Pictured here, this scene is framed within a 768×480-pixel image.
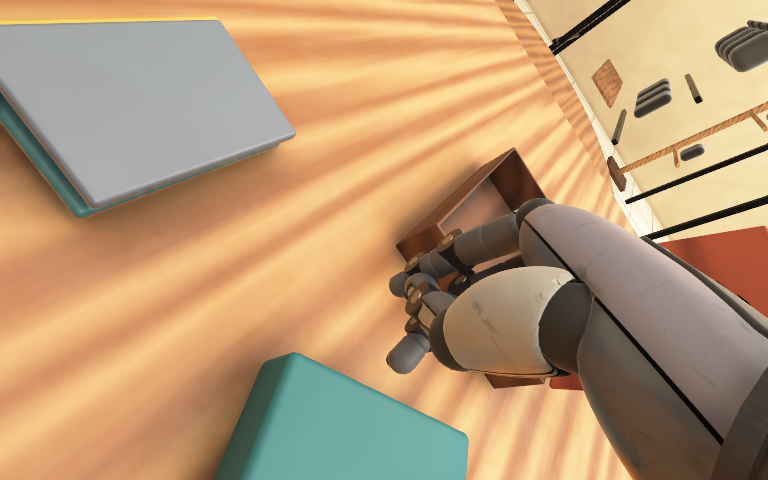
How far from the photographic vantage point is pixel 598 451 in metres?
0.413

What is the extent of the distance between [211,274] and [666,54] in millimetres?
5507

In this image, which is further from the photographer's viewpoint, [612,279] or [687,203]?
[687,203]

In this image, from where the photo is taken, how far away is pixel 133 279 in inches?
7.40

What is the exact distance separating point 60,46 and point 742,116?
4.883m

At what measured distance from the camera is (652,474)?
5.3 centimetres

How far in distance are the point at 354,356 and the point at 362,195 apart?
0.440 ft

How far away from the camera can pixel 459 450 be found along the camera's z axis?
0.232 metres

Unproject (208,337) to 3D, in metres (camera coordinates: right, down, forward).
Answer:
(-0.095, 0.053, 0.201)

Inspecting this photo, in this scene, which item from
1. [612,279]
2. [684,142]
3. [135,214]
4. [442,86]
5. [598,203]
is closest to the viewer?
[612,279]

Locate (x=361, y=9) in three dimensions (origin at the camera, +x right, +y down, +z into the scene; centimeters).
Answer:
(-2.6, -26.7, 42.8)

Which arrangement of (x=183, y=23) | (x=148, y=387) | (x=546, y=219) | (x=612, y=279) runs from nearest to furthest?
1. (x=612, y=279)
2. (x=546, y=219)
3. (x=148, y=387)
4. (x=183, y=23)

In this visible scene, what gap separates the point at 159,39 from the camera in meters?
0.210

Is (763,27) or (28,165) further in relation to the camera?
(763,27)

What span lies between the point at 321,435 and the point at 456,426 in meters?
0.151

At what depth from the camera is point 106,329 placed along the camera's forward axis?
17.4 centimetres

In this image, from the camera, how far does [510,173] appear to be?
45.9 cm

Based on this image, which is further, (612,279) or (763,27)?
(763,27)

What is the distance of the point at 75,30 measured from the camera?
18.2 centimetres

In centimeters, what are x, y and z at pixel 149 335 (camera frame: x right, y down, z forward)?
(-11.6, 4.7, 18.4)

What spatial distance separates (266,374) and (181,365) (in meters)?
0.042

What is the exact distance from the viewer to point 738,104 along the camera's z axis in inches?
157.89

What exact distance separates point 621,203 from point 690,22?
2025 millimetres
